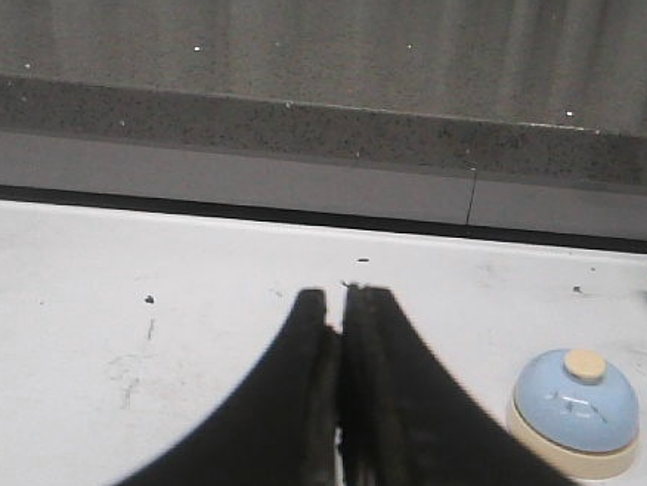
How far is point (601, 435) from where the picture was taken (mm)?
342 mm from the camera.

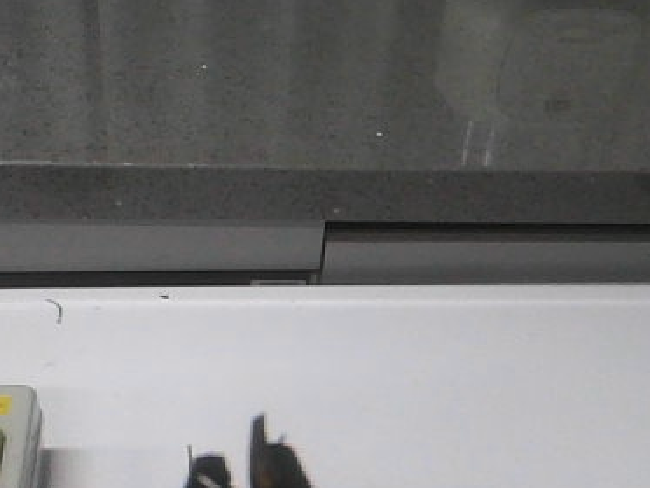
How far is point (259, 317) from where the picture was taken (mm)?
557 mm from the camera.

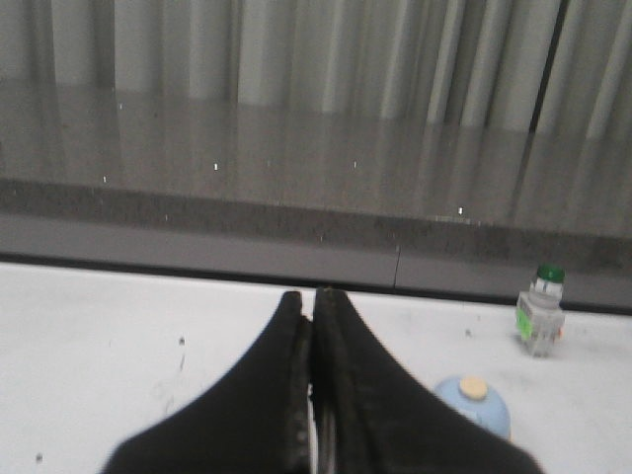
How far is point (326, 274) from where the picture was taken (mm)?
547 mm from the camera.

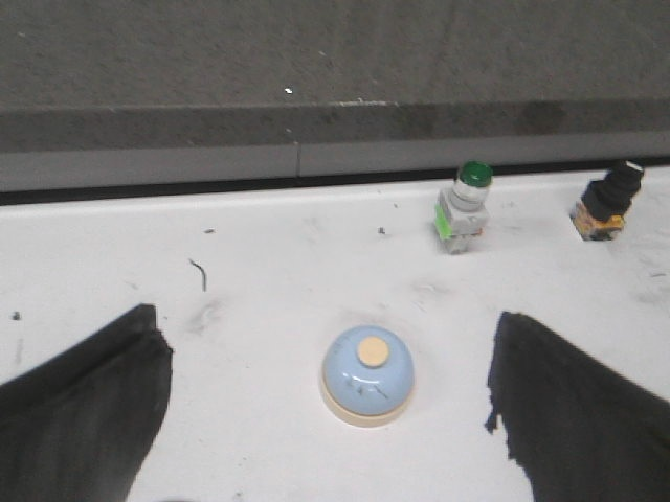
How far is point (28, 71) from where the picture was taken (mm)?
396 mm from the camera.

